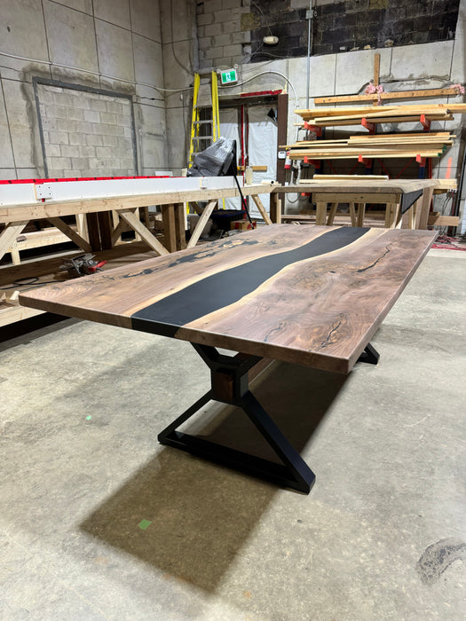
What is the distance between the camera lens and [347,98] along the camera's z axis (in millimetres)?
5844

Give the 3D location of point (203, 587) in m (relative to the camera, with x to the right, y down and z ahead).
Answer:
(-0.07, 0.68, 1.04)

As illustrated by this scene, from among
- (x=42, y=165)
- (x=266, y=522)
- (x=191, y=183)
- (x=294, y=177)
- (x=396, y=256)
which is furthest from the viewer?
(x=294, y=177)

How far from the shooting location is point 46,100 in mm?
5348

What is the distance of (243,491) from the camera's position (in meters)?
1.36

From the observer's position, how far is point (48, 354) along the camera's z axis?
2.41 meters

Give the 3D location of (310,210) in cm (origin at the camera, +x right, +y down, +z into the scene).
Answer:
(118, -152, 645)

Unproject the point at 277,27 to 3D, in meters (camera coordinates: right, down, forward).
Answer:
(0.67, -4.26, 6.35)

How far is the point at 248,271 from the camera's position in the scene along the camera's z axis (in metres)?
1.45

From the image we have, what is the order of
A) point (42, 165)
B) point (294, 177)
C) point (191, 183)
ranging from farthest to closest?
1. point (294, 177)
2. point (42, 165)
3. point (191, 183)

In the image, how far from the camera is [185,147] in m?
7.39

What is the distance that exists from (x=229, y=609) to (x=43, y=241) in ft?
11.5

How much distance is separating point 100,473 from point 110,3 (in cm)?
687

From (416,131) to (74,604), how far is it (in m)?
6.38

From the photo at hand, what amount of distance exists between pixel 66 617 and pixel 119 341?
1736 millimetres

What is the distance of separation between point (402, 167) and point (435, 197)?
2.09ft

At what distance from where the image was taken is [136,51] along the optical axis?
661 centimetres

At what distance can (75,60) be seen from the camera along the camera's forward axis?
5652mm

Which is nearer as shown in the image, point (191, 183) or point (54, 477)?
point (54, 477)

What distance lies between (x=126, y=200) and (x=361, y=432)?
214 cm

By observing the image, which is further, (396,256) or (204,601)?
(396,256)

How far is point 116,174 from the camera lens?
6.59 m
